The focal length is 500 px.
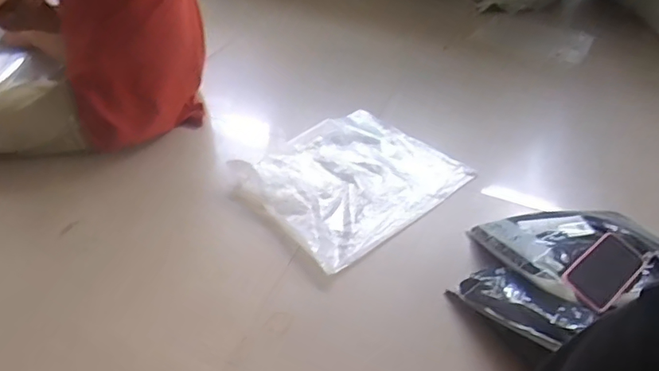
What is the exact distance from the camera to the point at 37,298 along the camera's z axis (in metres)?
0.93

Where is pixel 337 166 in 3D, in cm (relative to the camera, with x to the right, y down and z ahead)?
(1.9, -4.3, 117.1)

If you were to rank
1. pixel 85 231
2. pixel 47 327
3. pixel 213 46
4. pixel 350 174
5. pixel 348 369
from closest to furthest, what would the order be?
pixel 348 369
pixel 47 327
pixel 85 231
pixel 350 174
pixel 213 46

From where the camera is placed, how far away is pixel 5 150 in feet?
3.62

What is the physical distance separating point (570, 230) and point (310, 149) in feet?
1.97

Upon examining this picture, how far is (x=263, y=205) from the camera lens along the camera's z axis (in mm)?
1050

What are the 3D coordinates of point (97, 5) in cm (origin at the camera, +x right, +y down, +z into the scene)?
(-45.4, -35.3, 98.8)

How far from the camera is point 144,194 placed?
3.551 feet

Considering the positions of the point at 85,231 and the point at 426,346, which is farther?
the point at 85,231

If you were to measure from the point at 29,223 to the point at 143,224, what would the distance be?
214mm

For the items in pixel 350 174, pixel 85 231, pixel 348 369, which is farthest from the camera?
pixel 350 174

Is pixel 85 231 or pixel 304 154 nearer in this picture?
pixel 85 231

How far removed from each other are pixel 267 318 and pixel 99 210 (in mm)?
452

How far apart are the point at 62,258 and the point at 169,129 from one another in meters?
0.39

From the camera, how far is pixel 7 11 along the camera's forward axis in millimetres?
1169

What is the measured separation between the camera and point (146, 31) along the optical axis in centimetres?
102.7

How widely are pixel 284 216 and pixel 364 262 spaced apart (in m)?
0.18

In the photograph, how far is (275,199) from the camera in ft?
3.46

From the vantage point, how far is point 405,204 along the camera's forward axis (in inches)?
43.11

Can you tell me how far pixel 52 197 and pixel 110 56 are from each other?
316 mm

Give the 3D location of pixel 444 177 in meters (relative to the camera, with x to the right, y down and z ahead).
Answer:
(0.268, -0.019, 1.176)

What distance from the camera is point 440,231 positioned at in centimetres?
107.3

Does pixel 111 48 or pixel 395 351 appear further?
pixel 111 48
